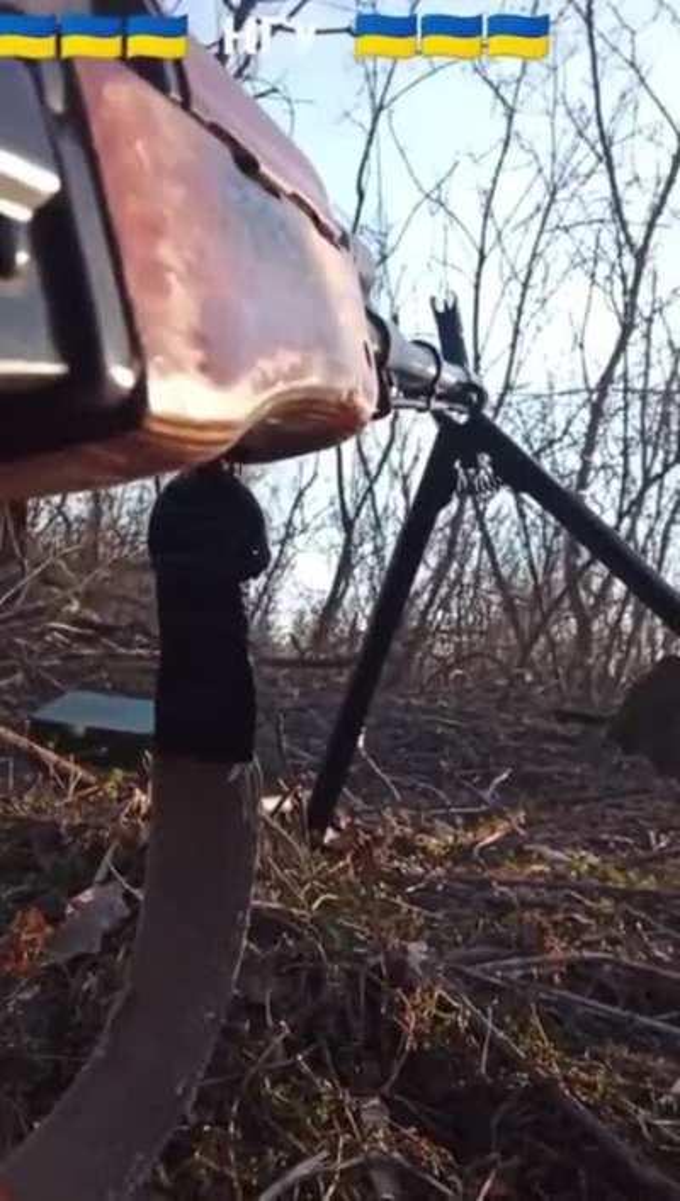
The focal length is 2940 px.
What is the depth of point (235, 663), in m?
1.467
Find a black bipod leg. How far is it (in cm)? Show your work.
Location: (386, 624)
Endpoints: (311, 834), (454, 423)
Span in pixels = sqrt((454 - 311)**2 + (834 - 423)**2) = 435 px
Real span ~ 34.5 cm
Distance = focal length * real span / span in pixels = 2940 * 34.5 / 435 = 233.2 cm
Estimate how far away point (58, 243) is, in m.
1.037
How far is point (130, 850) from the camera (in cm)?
232.9
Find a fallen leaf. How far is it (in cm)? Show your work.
Location: (87, 921)
Endpoints: (51, 962), (121, 885)
Span in pixels = sqrt((121 - 51)**2 + (962 - 885)**2) = 104 px
Real span ~ 7.7 cm
Distance = focal length * real span / span in pixels = 2940 * 7.7 / 104 = 217.7 cm
